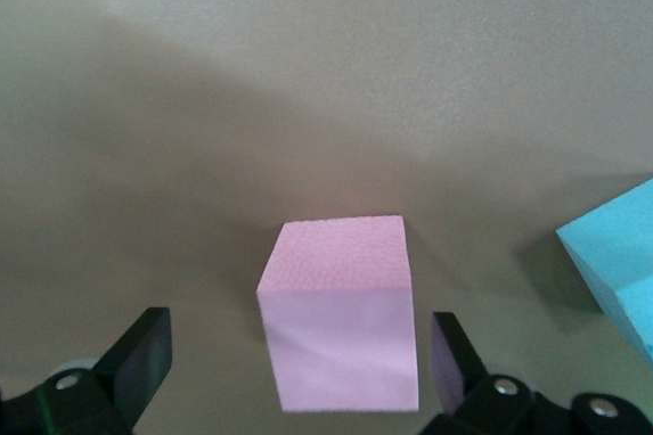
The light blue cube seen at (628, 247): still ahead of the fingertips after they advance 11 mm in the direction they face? yes
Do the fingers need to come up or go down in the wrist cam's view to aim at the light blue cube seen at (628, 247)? up
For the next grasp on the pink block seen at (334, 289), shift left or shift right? right
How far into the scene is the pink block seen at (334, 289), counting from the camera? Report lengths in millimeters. 166
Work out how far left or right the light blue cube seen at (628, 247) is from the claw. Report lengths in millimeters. right by 138
